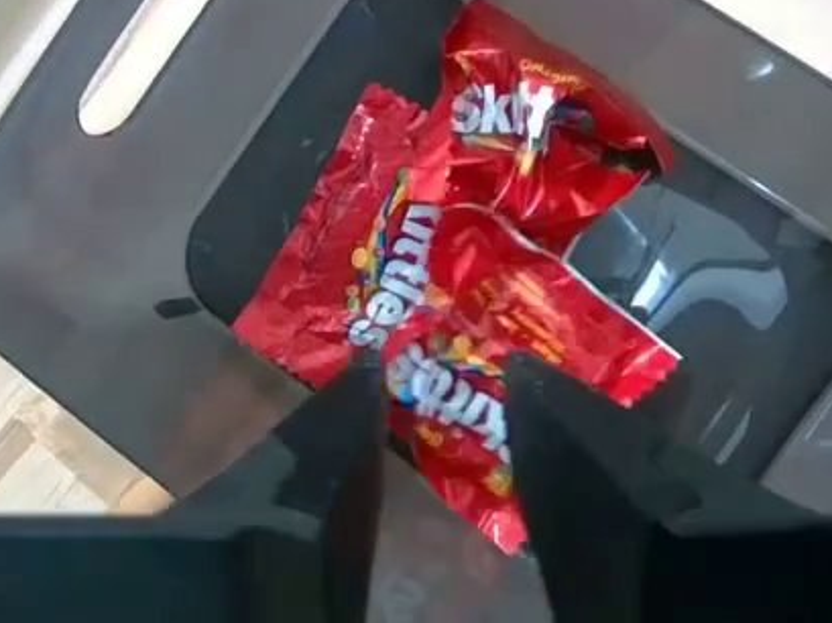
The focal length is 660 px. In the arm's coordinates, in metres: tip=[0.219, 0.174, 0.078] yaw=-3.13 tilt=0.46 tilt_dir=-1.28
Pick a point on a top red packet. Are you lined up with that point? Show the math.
Top red packet: pixel (442, 402)
Spot straight below the gripper: (459, 358)
Error right in the picture ≈ -0.004 m
Error up in the picture ≈ -0.011 m
Picture right, in the arm's axes = (cos(yaw), sin(yaw)) = (cos(-3.13), sin(-3.13)) = (-1.000, -0.012)
Picture up, in the arm's axes = (-sin(yaw), cos(yaw)) = (0.012, -1.000)
Move = error right × picture right + error up × picture up = -0.004 × (-1.000, -0.012) + (-0.011) × (0.012, -1.000) = (0.004, 0.011) m
Goal = tip + move = (0.219, 0.174) + (0.004, 0.011) = (0.223, 0.185) m
Distance to move = √(0.004² + 0.011²) = 0.012 m
Lined up (within 0.02 m)? 0.012 < 0.02, so yes
